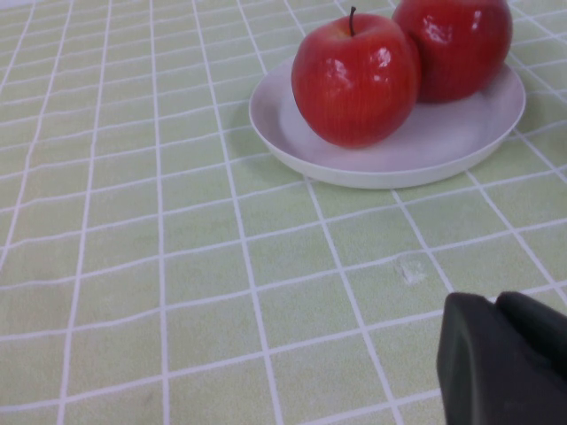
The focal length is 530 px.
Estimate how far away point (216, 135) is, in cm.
39.9
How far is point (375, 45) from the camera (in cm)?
30.5
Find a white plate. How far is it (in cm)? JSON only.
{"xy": [444, 139], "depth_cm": 35.3}
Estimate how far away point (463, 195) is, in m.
0.314
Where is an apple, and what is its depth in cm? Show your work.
Location: (355, 68)
Opposite edges: (302, 115), (412, 42)
Span in the image = √((412 − 302)² + (115 − 42)²) = 132 px
Real span ≈ 7.9 cm
Depth = focal length × real span ÷ span in the image = 530 × 7.9 ÷ 132 = 31.7 cm
